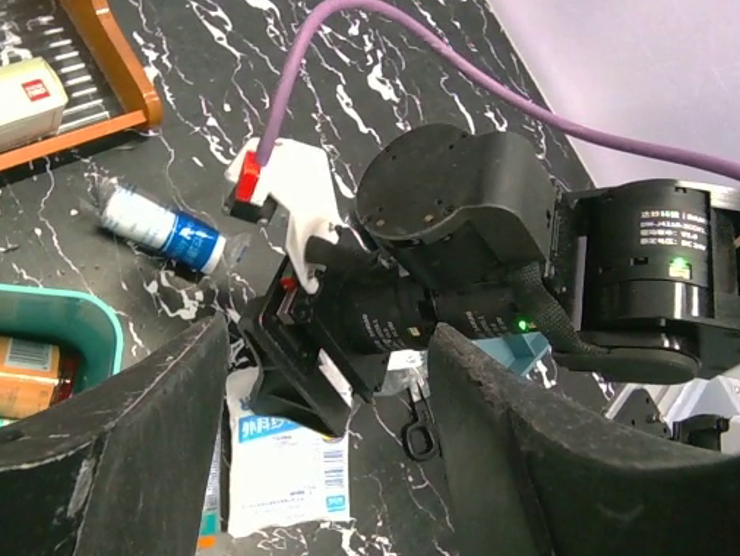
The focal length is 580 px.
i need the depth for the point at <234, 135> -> I'd say 46.3 cm.
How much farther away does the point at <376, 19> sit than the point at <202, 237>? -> 19.7 cm more distance.
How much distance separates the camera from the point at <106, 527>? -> About 7.2 cm from the camera.
